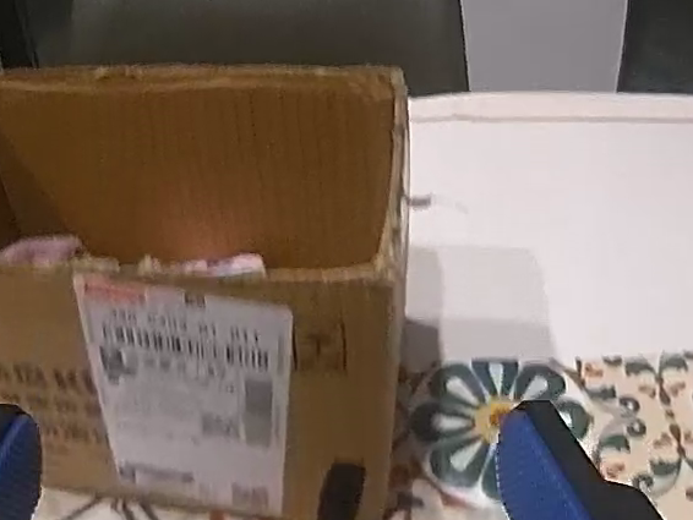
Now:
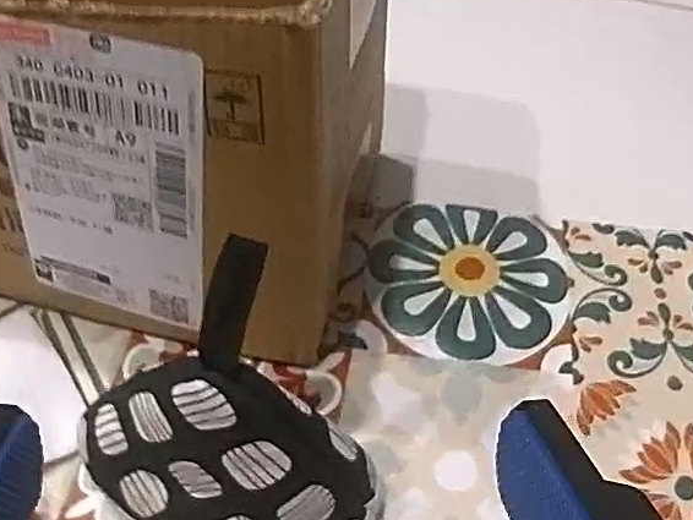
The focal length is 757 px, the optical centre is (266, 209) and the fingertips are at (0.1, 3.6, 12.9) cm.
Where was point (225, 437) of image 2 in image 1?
out of view
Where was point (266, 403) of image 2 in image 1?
out of view
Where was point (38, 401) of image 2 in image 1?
out of view
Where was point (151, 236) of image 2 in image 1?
[237, 446]
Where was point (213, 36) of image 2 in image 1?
[303, 294]
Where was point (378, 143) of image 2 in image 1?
[404, 310]
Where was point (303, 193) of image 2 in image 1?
[379, 407]
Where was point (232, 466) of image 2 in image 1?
out of view
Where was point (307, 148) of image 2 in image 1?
[383, 371]
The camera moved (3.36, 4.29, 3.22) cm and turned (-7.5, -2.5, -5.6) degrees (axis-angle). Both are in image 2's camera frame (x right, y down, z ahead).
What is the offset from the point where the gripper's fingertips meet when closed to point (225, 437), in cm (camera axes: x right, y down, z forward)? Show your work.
Match in image 1: out of view, so can't triangulate
Depth by eye ≈ 20.0 cm
Right of the camera ≈ -1.1 cm
Down from the camera ≈ 6.2 cm
Offset = (right, down, depth) - fingertips = (-1.1, 6.2, 20.0) - (0.1, 3.6, 12.9) = (-1.2, 2.6, 7.1) cm
Between the fingers? no
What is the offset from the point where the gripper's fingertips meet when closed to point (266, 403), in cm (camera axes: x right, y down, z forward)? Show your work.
Match in image 1: out of view, so can't triangulate
Depth by eye ≈ 19.9 cm
Right of the camera = (x - centre x) * depth / focal length = (266 - 266) * 19.9 / 757 = 0.0 cm
Down from the camera = (y - centre y) * depth / focal length = (403 - 209) * 19.9 / 757 = 5.1 cm
Offset = (right, down, depth) - fingertips = (0.0, 5.1, 19.9) - (0.1, 3.6, 12.9) = (-0.1, 1.5, 7.0) cm
Between the fingers? no
